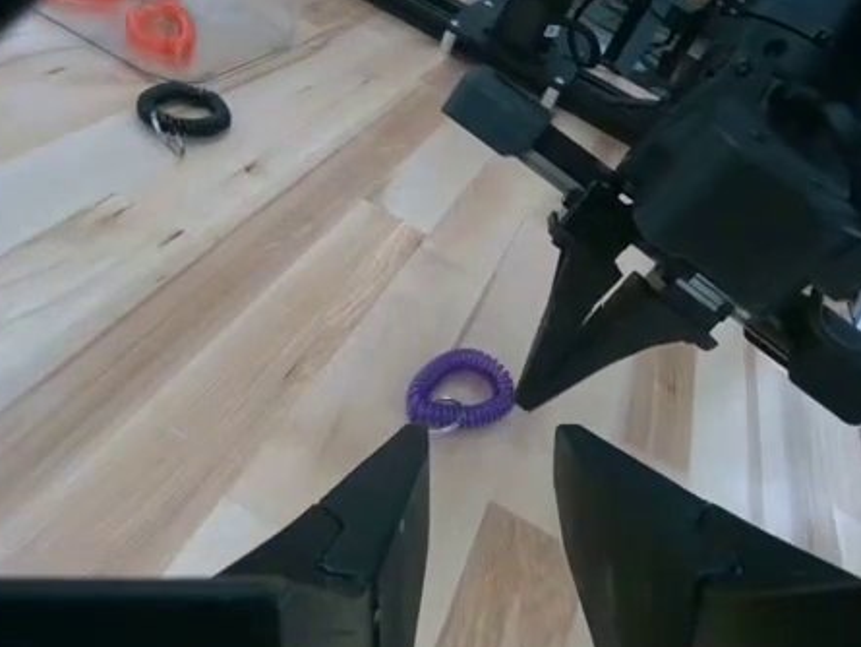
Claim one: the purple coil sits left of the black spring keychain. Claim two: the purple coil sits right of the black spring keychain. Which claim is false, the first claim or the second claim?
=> the first claim
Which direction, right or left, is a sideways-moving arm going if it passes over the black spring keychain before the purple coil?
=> right
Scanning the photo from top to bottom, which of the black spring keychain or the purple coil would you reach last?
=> the purple coil
